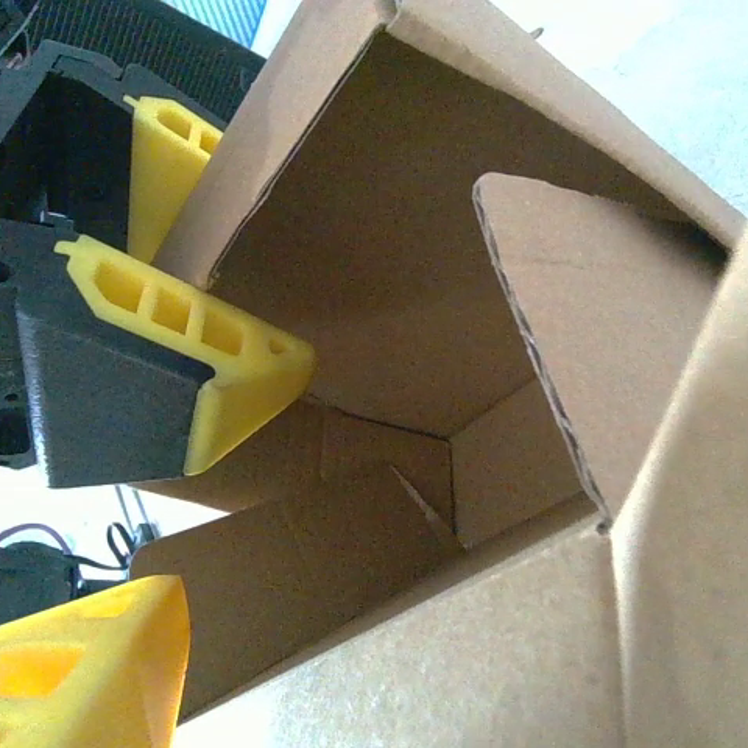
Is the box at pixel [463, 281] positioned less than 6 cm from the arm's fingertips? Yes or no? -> no
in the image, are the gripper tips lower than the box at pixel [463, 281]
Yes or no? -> yes
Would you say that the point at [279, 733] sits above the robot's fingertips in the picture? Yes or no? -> no
